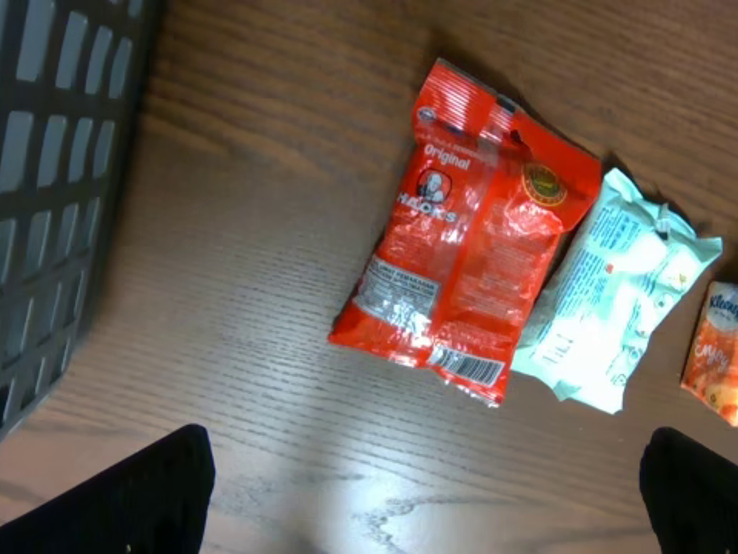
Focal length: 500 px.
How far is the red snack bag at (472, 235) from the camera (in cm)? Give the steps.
Actual size ≈ 14.9 cm
Edge pixels: (422, 365), (520, 112)
Apparent size = √((520 - 422)² + (365 - 112)²) = 271 px
Depth = focal length × actual size / apparent size = 500 × 14.9 / 271 = 27.5 cm
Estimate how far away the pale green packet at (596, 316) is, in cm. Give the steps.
Actual size ≈ 12.7 cm
Edge pixels: (551, 387), (667, 208)
Apparent size = √((667 - 551)² + (387 - 208)²) = 213 px
Depth = focal length × actual size / apparent size = 500 × 12.7 / 213 = 29.8 cm
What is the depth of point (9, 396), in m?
0.208
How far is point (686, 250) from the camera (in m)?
0.284
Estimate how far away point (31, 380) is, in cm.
22.6
